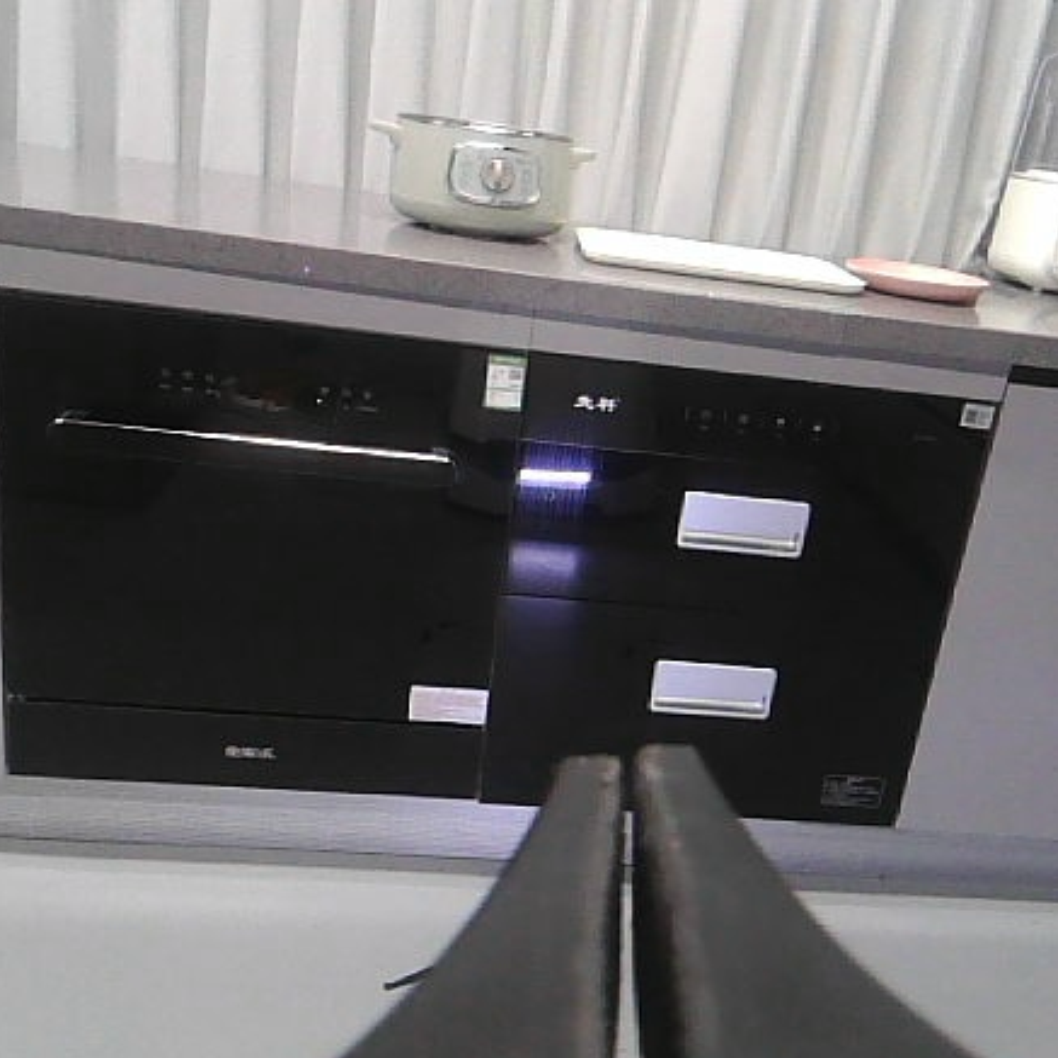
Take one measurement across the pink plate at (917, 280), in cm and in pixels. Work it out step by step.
True size ≈ 18.0 cm
Edge pixels: (847, 269), (981, 291)
Size in the image = √((981 − 847)² + (291 − 269)²) = 136 px
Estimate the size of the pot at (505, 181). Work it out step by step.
True size ≈ 23.3 cm
Edge pixels: (394, 164), (571, 192)
Size in the image = √((571 − 394)² + (192 − 164)²) = 179 px
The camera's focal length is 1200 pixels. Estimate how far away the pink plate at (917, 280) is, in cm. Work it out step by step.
Depth = focal length × true size ÷ size in the image = 1200 × 18.0 ÷ 136 = 158.8 cm
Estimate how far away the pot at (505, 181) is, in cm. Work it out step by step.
Depth = focal length × true size ÷ size in the image = 1200 × 23.3 ÷ 179 = 156.2 cm
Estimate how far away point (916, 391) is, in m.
1.476
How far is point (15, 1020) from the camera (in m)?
1.297
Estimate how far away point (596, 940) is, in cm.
8.3
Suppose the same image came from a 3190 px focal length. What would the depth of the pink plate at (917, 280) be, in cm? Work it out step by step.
Depth = focal length × true size ÷ size in the image = 3190 × 18.0 ÷ 136 = 422.2 cm
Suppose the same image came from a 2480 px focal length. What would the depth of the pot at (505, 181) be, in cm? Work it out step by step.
Depth = focal length × true size ÷ size in the image = 2480 × 23.3 ÷ 179 = 322.8 cm
